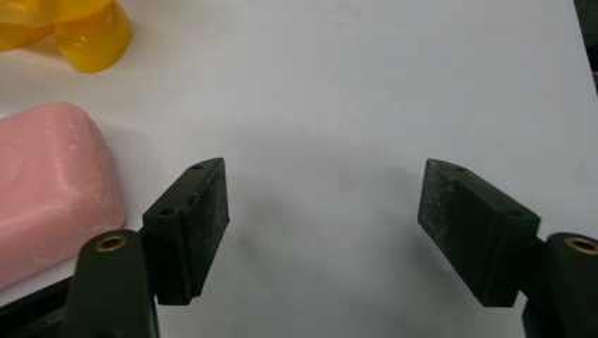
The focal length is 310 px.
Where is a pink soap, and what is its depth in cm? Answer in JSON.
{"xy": [50, 186], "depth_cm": 9.2}
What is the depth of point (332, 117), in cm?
13.9
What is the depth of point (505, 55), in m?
0.159
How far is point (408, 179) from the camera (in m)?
0.122
